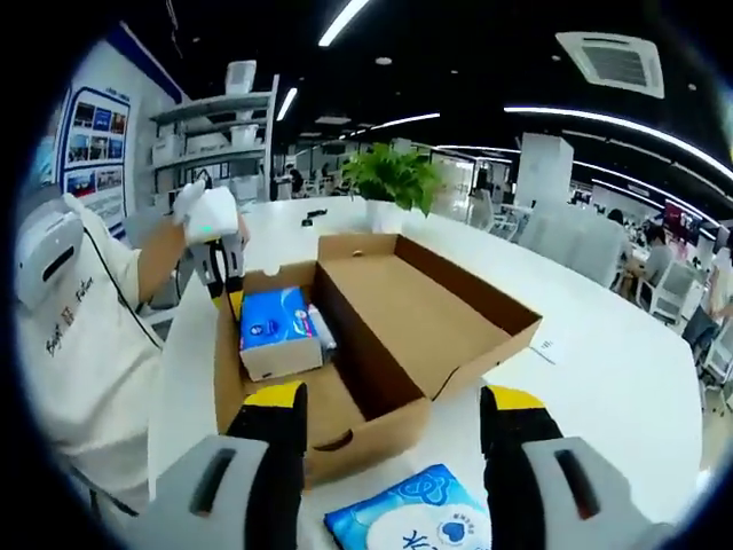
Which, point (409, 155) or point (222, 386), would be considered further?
point (409, 155)

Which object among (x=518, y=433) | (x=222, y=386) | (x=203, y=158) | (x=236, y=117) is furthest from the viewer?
(x=236, y=117)

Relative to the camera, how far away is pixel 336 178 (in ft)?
16.752

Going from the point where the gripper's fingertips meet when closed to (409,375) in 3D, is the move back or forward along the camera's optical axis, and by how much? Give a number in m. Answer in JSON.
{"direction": "forward", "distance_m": 0.054}

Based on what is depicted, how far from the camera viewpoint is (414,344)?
0.723 feet

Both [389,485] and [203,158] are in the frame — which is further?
[203,158]

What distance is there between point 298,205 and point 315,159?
4.393 metres

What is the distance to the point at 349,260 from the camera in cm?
39.2

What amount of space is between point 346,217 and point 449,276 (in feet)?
2.853

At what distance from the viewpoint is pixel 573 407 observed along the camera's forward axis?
222 mm

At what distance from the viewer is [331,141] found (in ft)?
16.012

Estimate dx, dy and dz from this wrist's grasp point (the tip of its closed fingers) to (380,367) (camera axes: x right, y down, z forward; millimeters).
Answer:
(-15, 29, 94)

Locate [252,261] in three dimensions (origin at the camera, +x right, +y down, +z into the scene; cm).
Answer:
(-35.9, -4.8, 58.7)

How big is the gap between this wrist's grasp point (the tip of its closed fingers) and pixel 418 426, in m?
0.079

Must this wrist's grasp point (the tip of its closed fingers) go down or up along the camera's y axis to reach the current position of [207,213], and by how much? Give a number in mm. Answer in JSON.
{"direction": "up", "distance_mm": 133}

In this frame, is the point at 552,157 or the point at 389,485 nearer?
the point at 389,485

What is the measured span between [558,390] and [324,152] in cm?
586.0

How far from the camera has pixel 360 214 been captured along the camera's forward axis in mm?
1176

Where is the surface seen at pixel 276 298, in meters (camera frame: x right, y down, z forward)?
(-0.158, 0.028, 0.329)

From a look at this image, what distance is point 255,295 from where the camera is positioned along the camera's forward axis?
334 mm

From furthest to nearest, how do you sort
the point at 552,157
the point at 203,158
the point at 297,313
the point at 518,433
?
1. the point at 552,157
2. the point at 203,158
3. the point at 297,313
4. the point at 518,433

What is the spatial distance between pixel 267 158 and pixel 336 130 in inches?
147.25

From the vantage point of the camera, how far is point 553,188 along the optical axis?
3802 mm

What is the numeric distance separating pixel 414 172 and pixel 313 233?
0.418 metres

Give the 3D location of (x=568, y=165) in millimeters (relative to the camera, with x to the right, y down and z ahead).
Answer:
(3940, -2441, 3622)

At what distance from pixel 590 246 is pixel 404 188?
2.593 ft

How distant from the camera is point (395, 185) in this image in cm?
75.3
